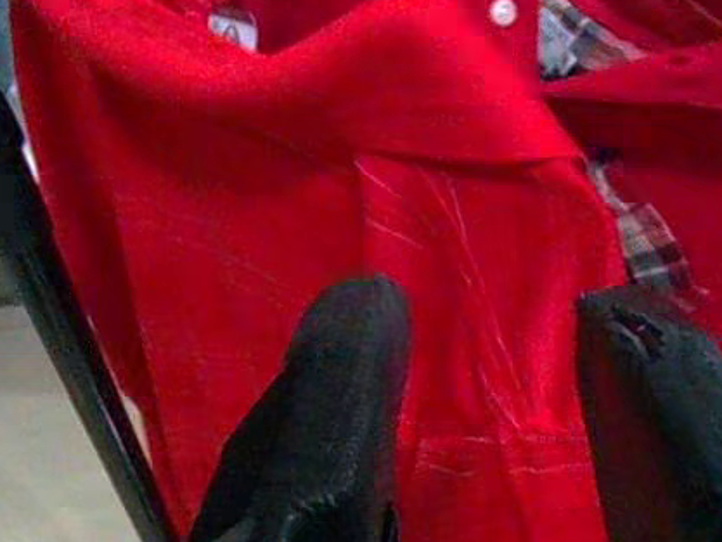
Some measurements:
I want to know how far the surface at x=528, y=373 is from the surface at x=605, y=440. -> Around 0.170 m.
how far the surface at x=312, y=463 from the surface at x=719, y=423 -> Around 0.038 m.
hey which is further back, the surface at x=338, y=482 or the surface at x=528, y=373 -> The surface at x=528, y=373.
